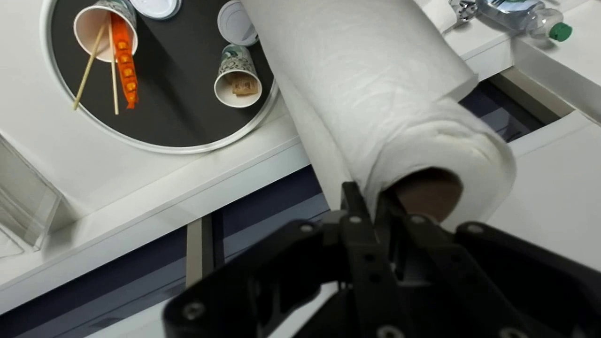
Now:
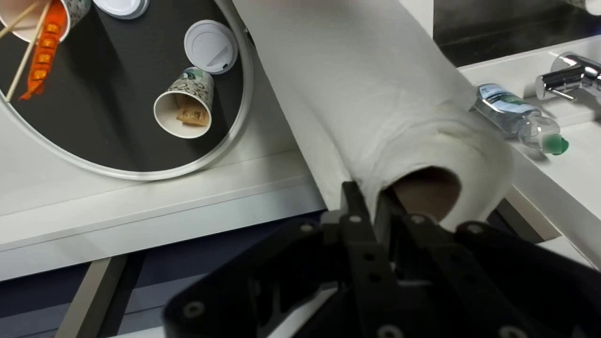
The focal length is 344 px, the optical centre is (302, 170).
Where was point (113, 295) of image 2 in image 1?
[213, 245]
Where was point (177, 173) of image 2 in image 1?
[235, 138]
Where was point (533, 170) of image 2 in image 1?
[543, 58]
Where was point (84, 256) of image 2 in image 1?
[181, 221]
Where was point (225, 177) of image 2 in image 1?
[275, 131]
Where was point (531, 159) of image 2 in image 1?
[540, 49]
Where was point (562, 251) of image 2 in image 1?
[575, 123]
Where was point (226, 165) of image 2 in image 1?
[272, 121]
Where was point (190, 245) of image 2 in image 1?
[256, 195]
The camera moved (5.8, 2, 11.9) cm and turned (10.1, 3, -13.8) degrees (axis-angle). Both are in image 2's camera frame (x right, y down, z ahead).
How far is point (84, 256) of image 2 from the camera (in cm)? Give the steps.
In image 1: (181, 221)
Lens distortion: small
With the camera's turn undone = (181, 221) rotated by (-10.1, -3, 13.8) degrees = (139, 251)
Shift in x = 139 - 84 = 55 px
Pixels from centre = 139 - 302 = -163 px
Depth = (focal length * move right - pixels from centre * move ahead) / shift = (344 * 5.8 - (-163) * 11.9) / 55 = (1995.2 - (-1939.7)) / 55 = 3934.9 / 55 = 71.5 cm
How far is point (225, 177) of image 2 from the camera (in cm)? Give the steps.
In image 1: (275, 131)
Lens distortion: small
With the camera's turn undone = (275, 131) rotated by (-10.1, -3, 13.8) degrees = (260, 184)
Shift in x = 260 - 225 = 35 px
Pixels from centre = 260 - 302 = -42 px
Depth = (focal length * move right - pixels from centre * move ahead) / shift = (344 * 5.8 - (-42) * 11.9) / 35 = (1995.2 - (-499.8)) / 35 = 2495 / 35 = 71.3 cm
